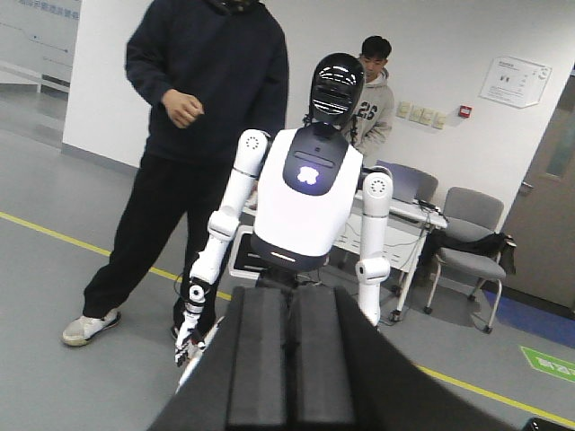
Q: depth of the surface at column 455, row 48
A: Depth: 360.4 cm.
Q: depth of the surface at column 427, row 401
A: Depth: 7.2 cm.
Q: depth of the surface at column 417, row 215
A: Depth: 268.6 cm.
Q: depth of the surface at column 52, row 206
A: Depth: 302.2 cm.
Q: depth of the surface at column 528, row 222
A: Depth: 401.6 cm.
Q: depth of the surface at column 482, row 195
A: Depth: 339.6 cm.
